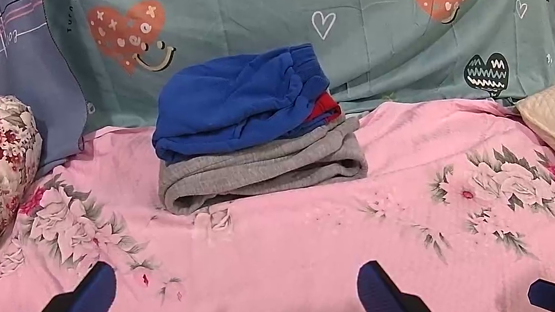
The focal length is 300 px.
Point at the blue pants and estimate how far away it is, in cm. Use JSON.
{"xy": [240, 98], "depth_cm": 33.3}
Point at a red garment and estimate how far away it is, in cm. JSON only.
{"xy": [325, 108], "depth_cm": 31.1}
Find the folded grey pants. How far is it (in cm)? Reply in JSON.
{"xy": [265, 171], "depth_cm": 30.3}
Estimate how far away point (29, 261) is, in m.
0.30
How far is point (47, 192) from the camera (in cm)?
41.6
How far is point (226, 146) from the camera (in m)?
0.30
